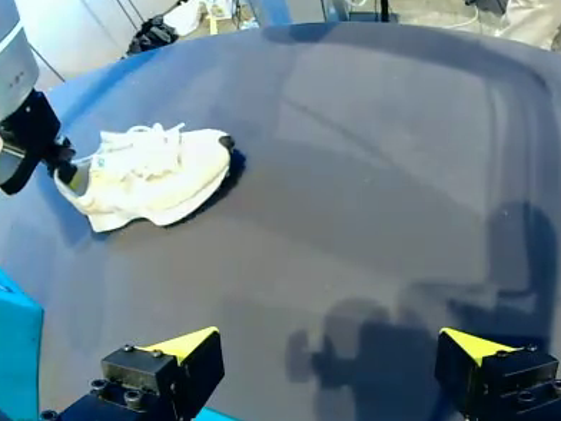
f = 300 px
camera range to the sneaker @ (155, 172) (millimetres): 352
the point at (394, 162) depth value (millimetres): 343
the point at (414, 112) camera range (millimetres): 362
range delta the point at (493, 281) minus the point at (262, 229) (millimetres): -104
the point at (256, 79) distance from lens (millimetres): 471
